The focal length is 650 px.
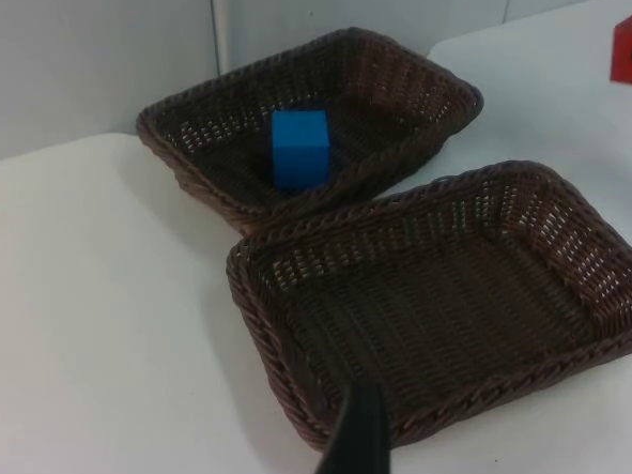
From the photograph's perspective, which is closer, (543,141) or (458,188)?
(458,188)

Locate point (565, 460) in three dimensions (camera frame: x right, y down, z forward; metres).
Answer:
(0.170, 0.152, 0.448)

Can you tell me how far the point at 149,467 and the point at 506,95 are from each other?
55.6 cm

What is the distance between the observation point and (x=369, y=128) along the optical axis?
68.0cm

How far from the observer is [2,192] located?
24.26 inches

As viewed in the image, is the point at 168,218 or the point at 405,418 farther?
the point at 168,218

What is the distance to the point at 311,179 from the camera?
1.948ft

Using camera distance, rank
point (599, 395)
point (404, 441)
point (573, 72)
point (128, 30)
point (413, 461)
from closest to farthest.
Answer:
1. point (404, 441)
2. point (413, 461)
3. point (599, 395)
4. point (128, 30)
5. point (573, 72)

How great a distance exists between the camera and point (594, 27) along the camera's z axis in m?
0.875

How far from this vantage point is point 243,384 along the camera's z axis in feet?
1.580

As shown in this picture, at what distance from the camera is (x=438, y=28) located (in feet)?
2.684

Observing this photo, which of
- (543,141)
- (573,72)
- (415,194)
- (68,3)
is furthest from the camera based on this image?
(573,72)

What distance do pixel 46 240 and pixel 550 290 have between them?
0.429 metres

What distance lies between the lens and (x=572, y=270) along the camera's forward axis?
1.761 ft

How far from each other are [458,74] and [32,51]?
46.4 cm

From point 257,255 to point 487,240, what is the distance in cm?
21.0

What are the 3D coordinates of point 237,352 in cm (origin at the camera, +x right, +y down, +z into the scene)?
(-6.0, 8.8, 50.1)

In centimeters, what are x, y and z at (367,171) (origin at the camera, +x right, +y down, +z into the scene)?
(4.3, -5.4, 54.7)

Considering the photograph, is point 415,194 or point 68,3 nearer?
point 415,194

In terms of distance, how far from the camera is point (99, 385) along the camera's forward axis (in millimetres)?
478

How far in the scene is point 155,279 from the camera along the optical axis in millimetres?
548

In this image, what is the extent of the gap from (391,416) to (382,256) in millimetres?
143

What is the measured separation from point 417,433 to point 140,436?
191mm
